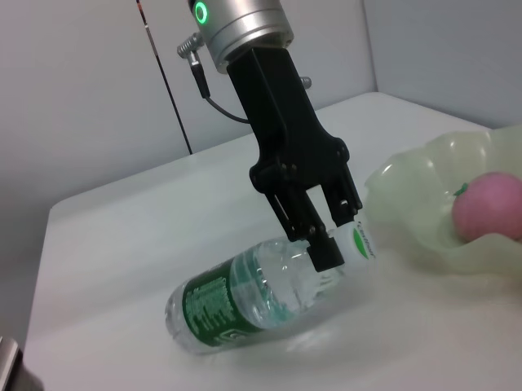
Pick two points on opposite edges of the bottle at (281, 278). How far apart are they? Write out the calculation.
Actual size ≈ 17.4 cm
Endpoints: (171, 335), (367, 234)
Size in pixels = sqrt((367 - 171)^2 + (335 - 234)^2) = 220 px
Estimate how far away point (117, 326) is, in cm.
47.9
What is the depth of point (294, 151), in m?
0.32
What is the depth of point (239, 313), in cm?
34.7
